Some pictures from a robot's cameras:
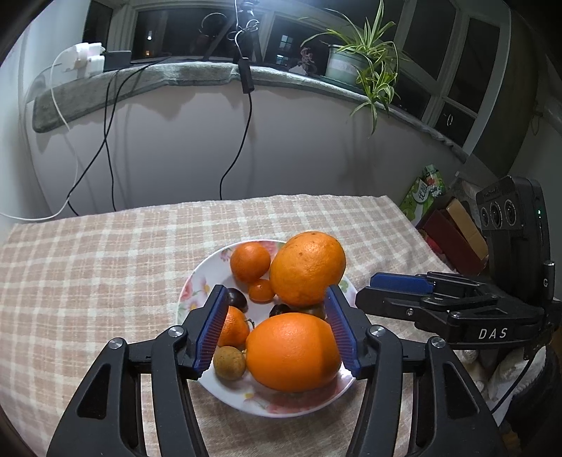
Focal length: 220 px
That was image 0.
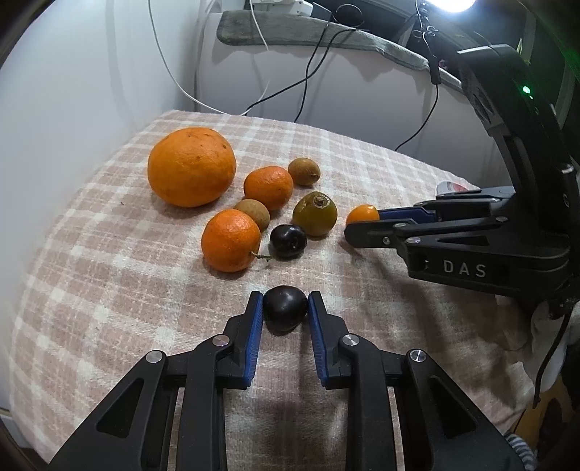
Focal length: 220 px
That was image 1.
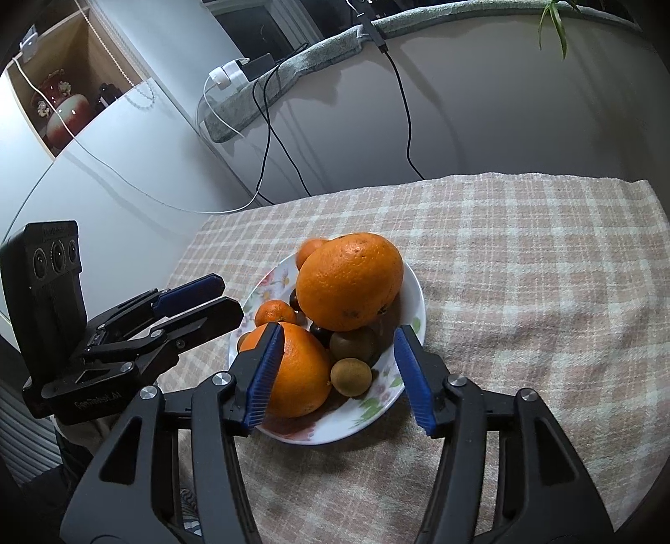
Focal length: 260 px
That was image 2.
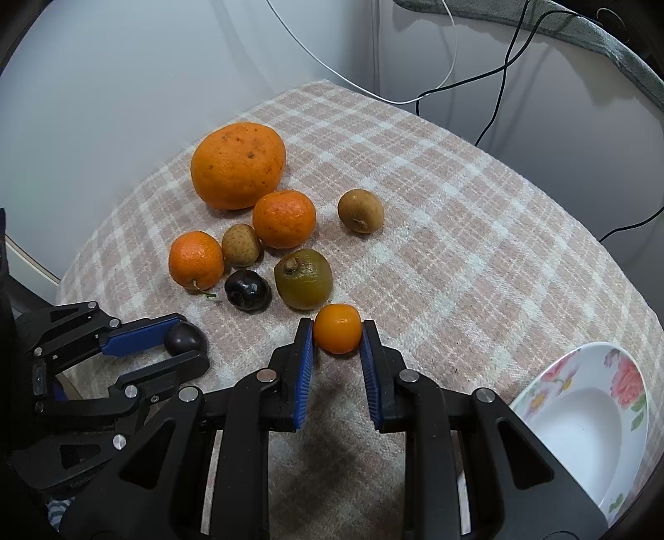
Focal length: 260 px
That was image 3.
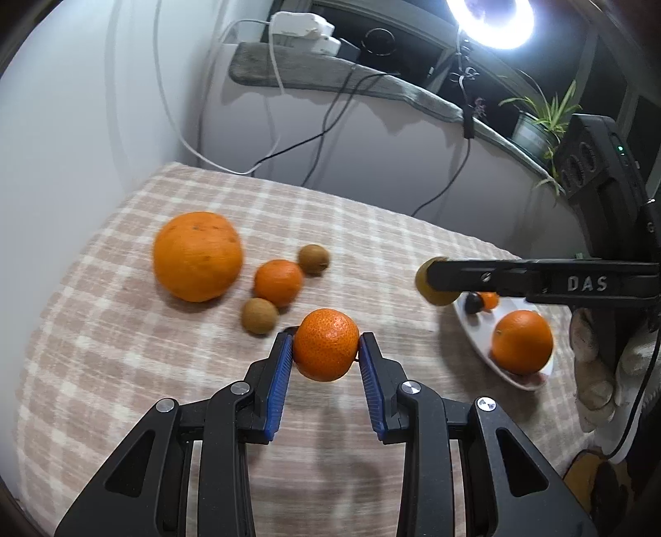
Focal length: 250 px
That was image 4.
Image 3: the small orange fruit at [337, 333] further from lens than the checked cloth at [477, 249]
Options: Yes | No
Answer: No
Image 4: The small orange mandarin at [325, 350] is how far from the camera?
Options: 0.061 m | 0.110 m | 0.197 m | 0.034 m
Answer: 0.110 m
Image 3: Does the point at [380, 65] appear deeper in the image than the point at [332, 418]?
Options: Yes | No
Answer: Yes
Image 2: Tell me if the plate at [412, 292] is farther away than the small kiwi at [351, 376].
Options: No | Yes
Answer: Yes
